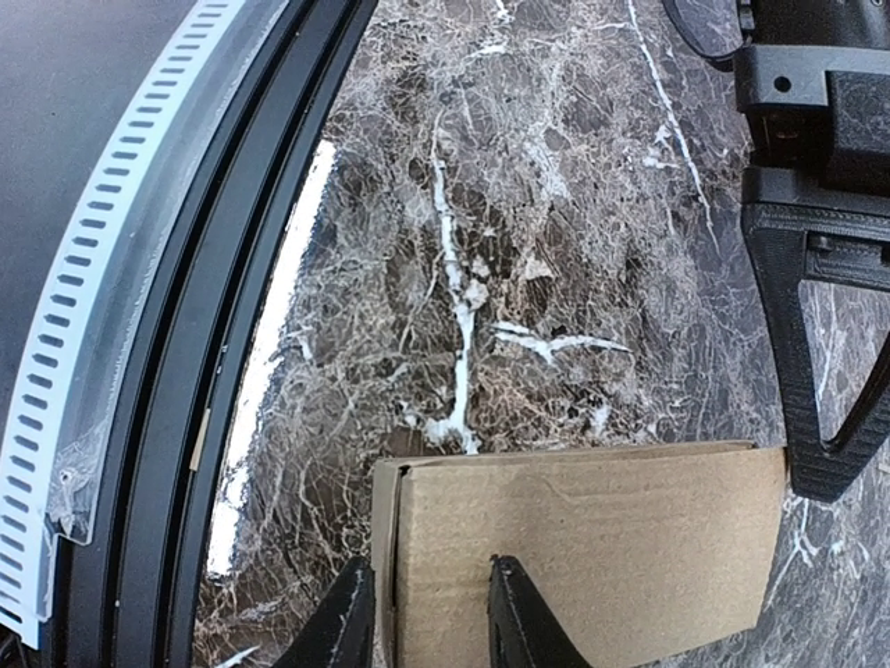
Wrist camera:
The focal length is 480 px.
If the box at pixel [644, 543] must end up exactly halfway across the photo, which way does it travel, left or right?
left
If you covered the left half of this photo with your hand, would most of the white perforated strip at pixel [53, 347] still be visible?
no
